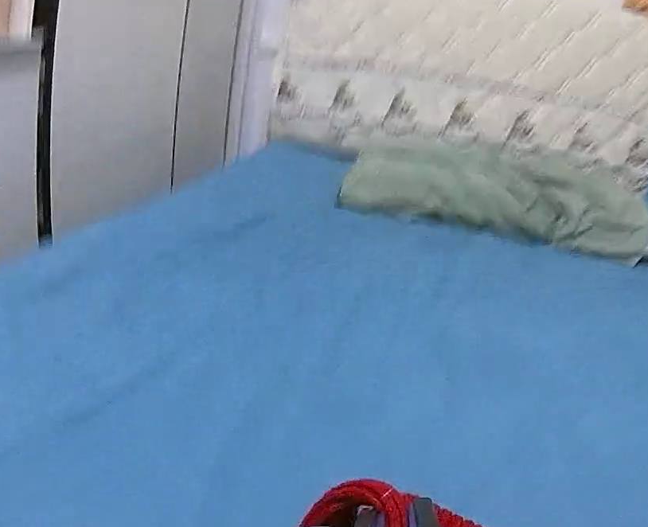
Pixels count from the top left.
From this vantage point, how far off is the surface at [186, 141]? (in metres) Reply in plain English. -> Depth: 1.70m.
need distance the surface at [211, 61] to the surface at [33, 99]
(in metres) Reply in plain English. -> It's about 0.88m.
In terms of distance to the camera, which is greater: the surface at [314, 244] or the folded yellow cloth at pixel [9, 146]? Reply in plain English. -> I can't spot any folded yellow cloth.
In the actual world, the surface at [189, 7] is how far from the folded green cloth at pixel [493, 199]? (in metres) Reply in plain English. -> Somewhere around 0.99m.
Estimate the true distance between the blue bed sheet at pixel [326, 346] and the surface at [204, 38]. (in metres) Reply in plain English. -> Somewhere around 1.34m.
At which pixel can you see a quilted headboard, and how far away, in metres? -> [565, 68], 1.51m
